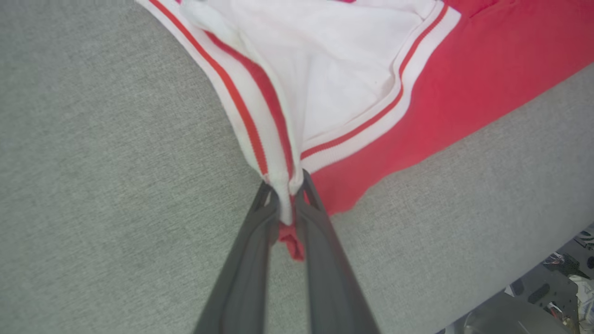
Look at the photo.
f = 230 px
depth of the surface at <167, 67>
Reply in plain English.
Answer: Approximately 13.6 cm.
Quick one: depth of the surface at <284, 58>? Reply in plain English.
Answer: I'd estimate 12.8 cm.
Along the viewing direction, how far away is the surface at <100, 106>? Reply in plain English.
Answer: Around 13.2 cm.
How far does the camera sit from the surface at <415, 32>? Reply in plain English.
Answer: Looks like 14.0 cm.
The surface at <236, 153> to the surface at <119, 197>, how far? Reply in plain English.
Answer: Roughly 7.4 cm in a straight line.
